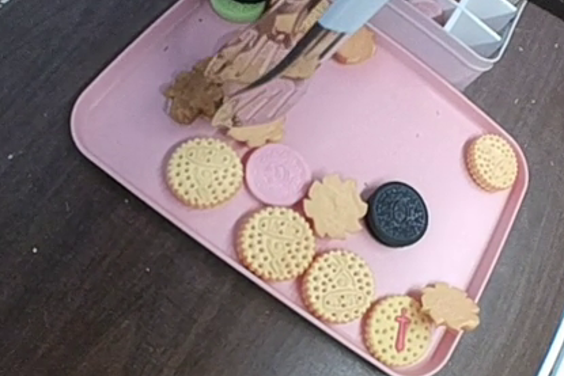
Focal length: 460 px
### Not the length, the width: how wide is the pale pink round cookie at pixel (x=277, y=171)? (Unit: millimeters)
It measures about 44 mm.

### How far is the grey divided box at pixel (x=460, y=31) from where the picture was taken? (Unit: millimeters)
Estimated at 334 mm.

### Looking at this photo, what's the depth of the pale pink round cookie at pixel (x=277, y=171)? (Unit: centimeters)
The pale pink round cookie at pixel (x=277, y=171) sits about 30.1 cm away.

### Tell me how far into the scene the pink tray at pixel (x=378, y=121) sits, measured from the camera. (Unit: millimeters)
Roughly 334 mm.

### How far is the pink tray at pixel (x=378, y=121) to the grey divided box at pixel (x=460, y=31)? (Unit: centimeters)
Just about 10.7 cm.

